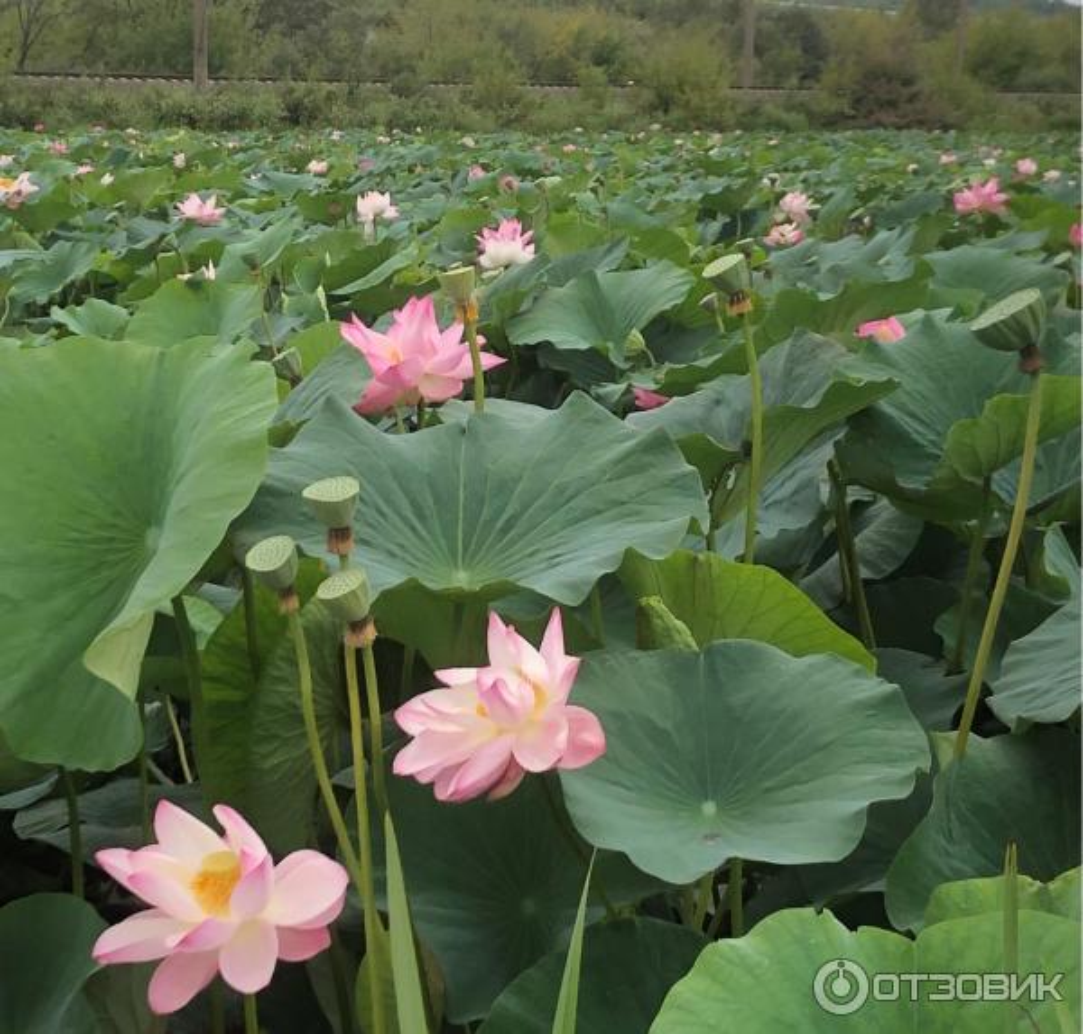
How far does the camera sit from the green lotus leaf near (490,500), in centimetres?
Its depth is about 219 centimeters.
How far is the blooming lotus flower near (217,906) from me, looking through this camera, in centimetres?
About 161 centimeters.
What's the camera depth reading for the lotus stem near (1002,569), in centimetres?
199 centimeters or so.
Report the depth value at the green seed pod near (1011,322). (Unit: centimetres)
Its depth is about 192 centimeters.
Along the viewing direction, how far away is the spot at (544,452), in centimetres?
Looks like 221 centimeters.
Measure the blooming lotus flower near (217,906) to the lotus stem near (1002,569), straight line. (Unit: centimetres)
The distance is about 88 centimeters.
